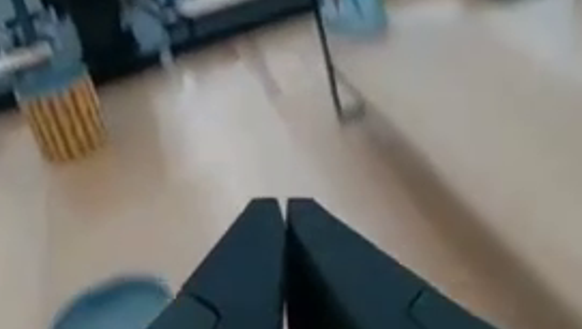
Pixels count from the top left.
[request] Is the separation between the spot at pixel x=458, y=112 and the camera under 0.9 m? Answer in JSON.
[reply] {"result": true}
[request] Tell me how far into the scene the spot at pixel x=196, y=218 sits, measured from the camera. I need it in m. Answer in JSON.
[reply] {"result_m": 0.447}
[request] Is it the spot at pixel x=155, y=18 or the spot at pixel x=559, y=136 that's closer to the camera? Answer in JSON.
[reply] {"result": "spot at pixel x=559, y=136"}
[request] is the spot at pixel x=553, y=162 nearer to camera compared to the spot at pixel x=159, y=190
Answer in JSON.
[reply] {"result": true}
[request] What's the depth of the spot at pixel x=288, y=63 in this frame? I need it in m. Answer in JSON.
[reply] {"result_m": 0.629}
